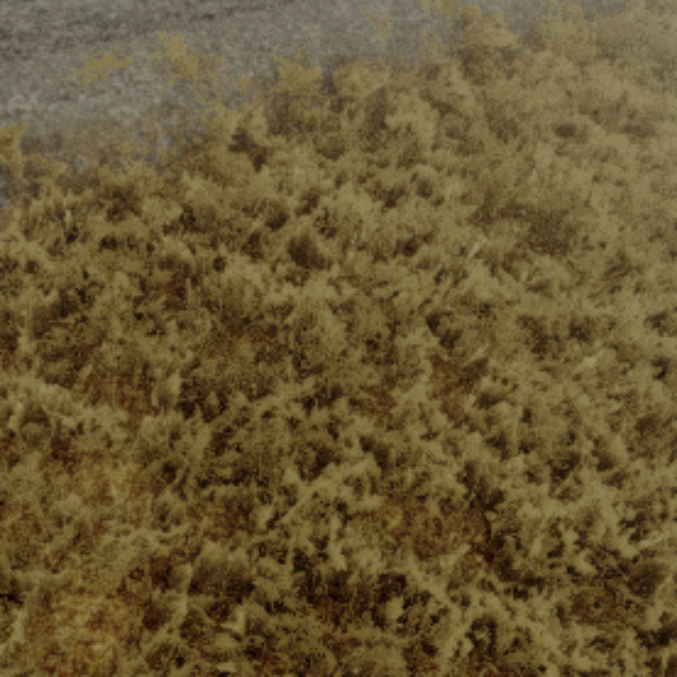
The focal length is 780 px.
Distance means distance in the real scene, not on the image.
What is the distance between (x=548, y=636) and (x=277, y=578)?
4.92 feet

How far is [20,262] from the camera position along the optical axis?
5256mm

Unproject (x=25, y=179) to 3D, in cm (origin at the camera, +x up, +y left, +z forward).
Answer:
(115, 222, 545)

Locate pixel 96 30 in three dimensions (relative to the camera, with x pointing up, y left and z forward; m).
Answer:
(2.75, 2.17, 6.57)

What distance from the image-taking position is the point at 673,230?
289 inches

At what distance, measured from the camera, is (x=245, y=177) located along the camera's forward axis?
6.16 meters

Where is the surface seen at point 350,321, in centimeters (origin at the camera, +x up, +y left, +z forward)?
(17, -9, 568)

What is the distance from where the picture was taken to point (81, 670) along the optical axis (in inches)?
180

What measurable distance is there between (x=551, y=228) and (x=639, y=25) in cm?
458

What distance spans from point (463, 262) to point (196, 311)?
89.4 inches

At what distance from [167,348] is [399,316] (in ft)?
5.92

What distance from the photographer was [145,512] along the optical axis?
5078 mm

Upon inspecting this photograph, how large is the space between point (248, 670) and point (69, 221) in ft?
10.5

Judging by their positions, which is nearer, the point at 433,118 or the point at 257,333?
the point at 257,333

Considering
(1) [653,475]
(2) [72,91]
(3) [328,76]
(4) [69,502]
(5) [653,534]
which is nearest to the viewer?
(4) [69,502]

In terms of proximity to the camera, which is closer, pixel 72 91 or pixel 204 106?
pixel 72 91

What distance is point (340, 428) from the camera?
554cm

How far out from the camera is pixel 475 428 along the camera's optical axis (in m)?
5.86

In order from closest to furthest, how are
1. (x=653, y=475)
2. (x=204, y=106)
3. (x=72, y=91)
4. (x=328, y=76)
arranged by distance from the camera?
(x=653, y=475) < (x=72, y=91) < (x=204, y=106) < (x=328, y=76)

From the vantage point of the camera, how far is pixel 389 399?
19.5 ft

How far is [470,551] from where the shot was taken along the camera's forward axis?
551 centimetres

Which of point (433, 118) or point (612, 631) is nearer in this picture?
point (612, 631)

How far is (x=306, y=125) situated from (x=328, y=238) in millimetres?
1252
